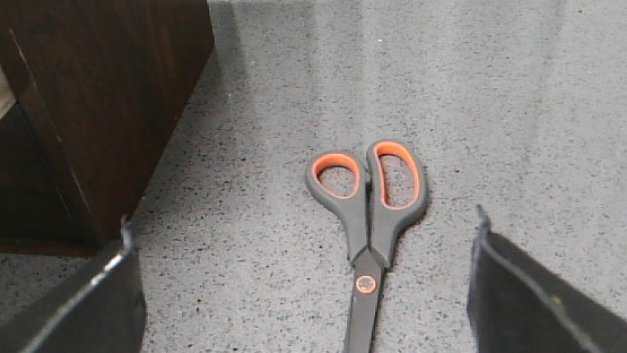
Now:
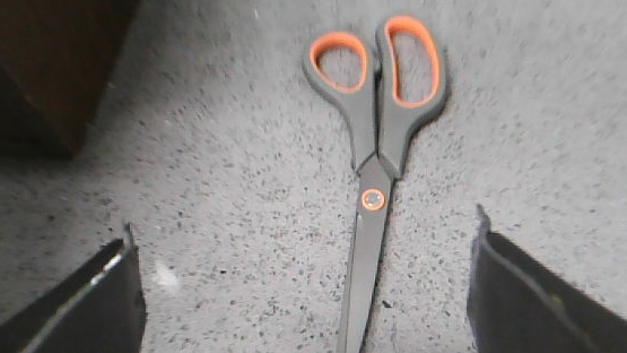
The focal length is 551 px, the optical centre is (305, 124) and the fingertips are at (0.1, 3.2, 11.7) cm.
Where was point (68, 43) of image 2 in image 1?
[117, 157]
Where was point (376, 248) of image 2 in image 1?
[370, 325]
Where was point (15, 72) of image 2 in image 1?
[78, 172]
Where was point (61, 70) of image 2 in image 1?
[110, 177]
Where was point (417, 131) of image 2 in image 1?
[403, 231]
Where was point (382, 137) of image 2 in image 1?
[373, 234]
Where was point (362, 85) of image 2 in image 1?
[355, 193]
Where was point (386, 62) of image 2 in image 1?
[375, 175]
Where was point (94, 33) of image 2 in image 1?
[136, 152]
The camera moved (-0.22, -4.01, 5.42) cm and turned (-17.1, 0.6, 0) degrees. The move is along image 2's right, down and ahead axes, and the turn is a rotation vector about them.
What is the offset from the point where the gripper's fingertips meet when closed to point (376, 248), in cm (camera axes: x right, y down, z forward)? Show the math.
Same point in image 1: (370, 325)
Lens distortion: small
Corrected for the turn = (370, 325) rotated by (17.1, -0.6, 0) degrees = (360, 152)
Disparity in y = 152 - 248 = -96 px
Pixels from centre = 152 - 124 = 28 px
Depth = (focal length * move down - pixels from centre * move ahead) / disparity = (551 * (-4.01) - 28 * 5.42) / (-96) = (-2209.51 - 151.76) / (-96) = -2361.27 / (-96) = 24.6 cm
Right of the camera = (x - centre x) * depth / focal length = (376 - 305) * 24.6 / 551 = 3.2 cm
Down from the camera = (y - centre y) * depth / focal length = (248 - 124) * 24.6 / 551 = 5.5 cm
Offset = (right, down, depth) - fingertips = (3.2, 5.5, 24.6) - (0.1, 3.2, 11.7) = (3.1, 2.3, 12.9) cm
Would closing now pinch that exact spot? no
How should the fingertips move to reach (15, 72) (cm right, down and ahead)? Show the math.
Same point in image 1: (78, 172)
Lens distortion: small
Corrected for the turn = (78, 172) rotated by (17.1, -0.6, 0) degrees = (67, 6)
Disparity in y = 6 - 72 = -66 px
Pixels from centre = 6 - 124 = -118 px
Depth = (focal length * move down - pixels from centre * move ahead) / disparity = (551 * (-4.01) - (-118) * 5.42) / (-66) = (-2209.51 - (-639.56)) / (-66) = -1569.95 / (-66) = 23.8 cm
Right of the camera = (x - centre x) * depth / focal length = (15 - 305) * 23.8 / 551 = -12.5 cm
Down from the camera = (y - centre y) * depth / focal length = (72 - 124) * 23.8 / 551 = -2.2 cm
Offset = (right, down, depth) - fingertips = (-12.5, -2.2, 23.8) - (0.1, 3.2, 11.7) = (-12.6, -5.4, 12.1) cm
Would closing now pinch that exact spot? no
